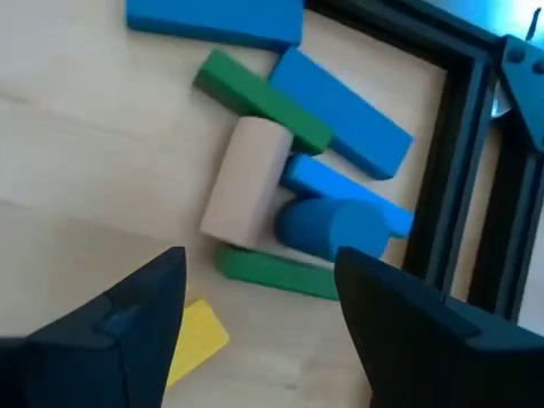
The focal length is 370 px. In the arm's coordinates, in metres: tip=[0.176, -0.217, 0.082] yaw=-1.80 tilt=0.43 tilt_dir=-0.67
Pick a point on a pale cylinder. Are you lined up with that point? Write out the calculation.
Pale cylinder: pixel (248, 180)
Spot straight below the gripper: (219, 241)
Error right in the picture ≈ 0.014 m
Error up in the picture ≈ 0.031 m
Picture right, in the arm's axes = (cos(yaw), sin(yaw)) = (cos(-1.80), sin(-1.80)) = (-0.227, -0.974)
Picture up, in the arm's axes = (-sin(yaw), cos(yaw)) = (0.974, -0.227)
Move = error right × picture right + error up × picture up = 0.014 × (-0.227, -0.974) + 0.031 × (0.974, -0.227) = (0.027, -0.021) m
Goal = tip + move = (0.176, -0.217) + (0.027, -0.021) = (0.203, -0.238) m
Distance to move = √(0.027² + (-0.021)²) = 0.034 m
Lined up (within 0.02 m)? 0.034 ≥ 0.02, so no
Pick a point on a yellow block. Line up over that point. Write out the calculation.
Yellow block: pixel (192, 339)
Spot straight below the gripper: (219, 241)
Error right in the picture ≈ -0.013 m
Error up in the picture ≈ -0.051 m
Picture right, in the arm's axes = (cos(yaw), sin(yaw)) = (cos(-1.80), sin(-1.80)) = (-0.227, -0.974)
Picture up, in the arm's axes = (-sin(yaw), cos(yaw)) = (0.974, -0.227)
Move = error right × picture right + error up × picture up = -0.013 × (-0.227, -0.974) + (-0.051) × (0.974, -0.227) = (-0.047, 0.024) m
Goal = tip + move = (0.176, -0.217) + (-0.047, 0.024) = (0.129, -0.193) m
Distance to move = √((-0.047)² + 0.024²) = 0.053 m
Lined up already (within 0.02 m)? 0.053 ≥ 0.02, so no
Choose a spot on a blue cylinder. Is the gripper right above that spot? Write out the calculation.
Blue cylinder: pixel (326, 227)
Spot straight below the gripper: (219, 241)
Error right in the picture ≈ 0.042 m
Error up in the picture ≈ 0.009 m
Picture right, in the arm's axes = (cos(yaw), sin(yaw)) = (cos(-1.80), sin(-1.80)) = (-0.227, -0.974)
Picture up, in the arm's axes = (-sin(yaw), cos(yaw)) = (0.974, -0.227)
Move = error right × picture right + error up × picture up = 0.042 × (-0.227, -0.974) + 0.009 × (0.974, -0.227) = (-0.001, -0.043) m
Goal = tip + move = (0.176, -0.217) + (-0.001, -0.043) = (0.175, -0.260) m
Distance to move = √((-0.001)² + (-0.043)²) = 0.043 m
Lined up (within 0.02 m)? 0.043 ≥ 0.02, so no
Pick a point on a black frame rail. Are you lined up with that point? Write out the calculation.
Black frame rail: pixel (457, 170)
Spot straight below the gripper: (219, 241)
Error right in the picture ≈ 0.151 m
Error up in the picture ≈ 0.041 m
Picture right, in the arm's axes = (cos(yaw), sin(yaw)) = (cos(-1.80), sin(-1.80)) = (-0.227, -0.974)
Picture up, in the arm's axes = (-sin(yaw), cos(yaw)) = (0.974, -0.227)
Move = error right × picture right + error up × picture up = 0.151 × (-0.227, -0.974) + 0.041 × (0.974, -0.227) = (0.006, -0.156) m
Goal = tip + move = (0.176, -0.217) + (0.006, -0.156) = (0.182, -0.373) m
Distance to move = √(0.006² + (-0.156)²) = 0.156 m
Lined up (within 0.02 m)? 0.156 ≥ 0.02, so no
